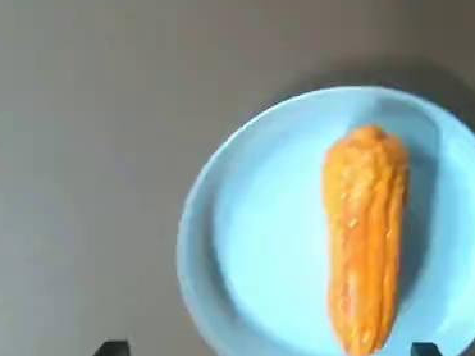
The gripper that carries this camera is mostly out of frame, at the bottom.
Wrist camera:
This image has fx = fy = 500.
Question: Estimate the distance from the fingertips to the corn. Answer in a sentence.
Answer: That's about 101 mm.

